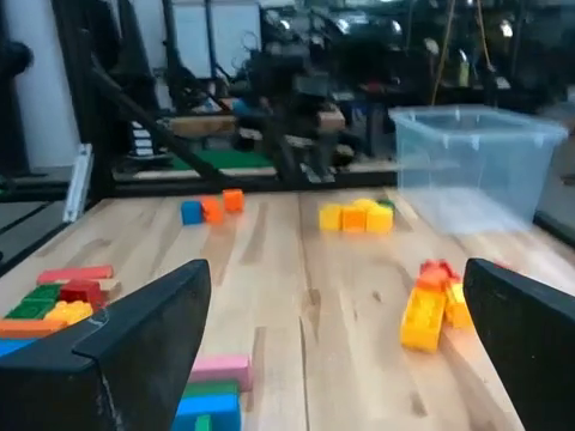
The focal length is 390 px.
the yellow block seen at (422,317) grasp width (inches): 1.3
the yellow block seen at (422,317) depth (from camera) (inches): 13.8
